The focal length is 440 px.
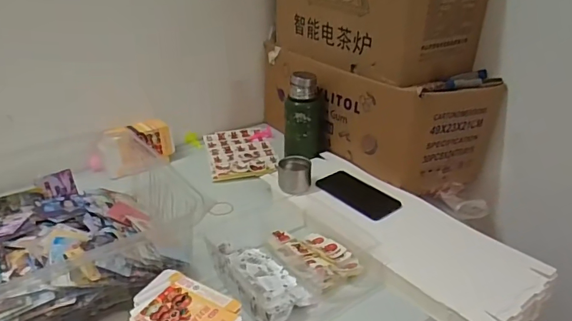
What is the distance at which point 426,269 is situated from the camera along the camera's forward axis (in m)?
0.640

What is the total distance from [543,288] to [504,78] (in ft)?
1.500

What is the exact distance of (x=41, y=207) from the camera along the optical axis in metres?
0.713

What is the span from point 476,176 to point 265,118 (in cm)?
56.0

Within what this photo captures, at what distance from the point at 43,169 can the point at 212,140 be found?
1.307ft

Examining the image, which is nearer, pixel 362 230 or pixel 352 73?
pixel 362 230

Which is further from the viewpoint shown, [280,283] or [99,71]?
[99,71]

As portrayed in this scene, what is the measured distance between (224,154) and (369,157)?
34.5 cm

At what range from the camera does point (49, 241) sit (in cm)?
62.0

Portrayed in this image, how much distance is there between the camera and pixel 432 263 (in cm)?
65.3

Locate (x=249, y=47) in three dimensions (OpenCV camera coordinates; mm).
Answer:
(-101, -313, 1230)

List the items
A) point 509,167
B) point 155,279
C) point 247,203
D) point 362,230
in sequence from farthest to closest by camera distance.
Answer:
point 509,167 > point 247,203 > point 362,230 > point 155,279

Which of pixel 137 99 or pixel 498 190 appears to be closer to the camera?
pixel 498 190

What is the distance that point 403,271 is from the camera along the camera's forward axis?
2.073 ft

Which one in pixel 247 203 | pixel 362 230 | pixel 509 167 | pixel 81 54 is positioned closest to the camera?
pixel 362 230

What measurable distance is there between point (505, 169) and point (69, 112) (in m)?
1.056

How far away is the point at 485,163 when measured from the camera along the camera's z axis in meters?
0.969

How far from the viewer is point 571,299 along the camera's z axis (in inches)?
39.48

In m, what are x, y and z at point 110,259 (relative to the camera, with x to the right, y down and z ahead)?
(-0.233, 0.132, 0.589)

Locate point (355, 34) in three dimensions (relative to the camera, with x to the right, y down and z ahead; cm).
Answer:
(13.6, -24.7, 86.6)

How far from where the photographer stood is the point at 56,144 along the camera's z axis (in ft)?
3.562

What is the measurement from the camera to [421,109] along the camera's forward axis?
793 mm

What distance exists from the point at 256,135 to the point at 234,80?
0.653ft
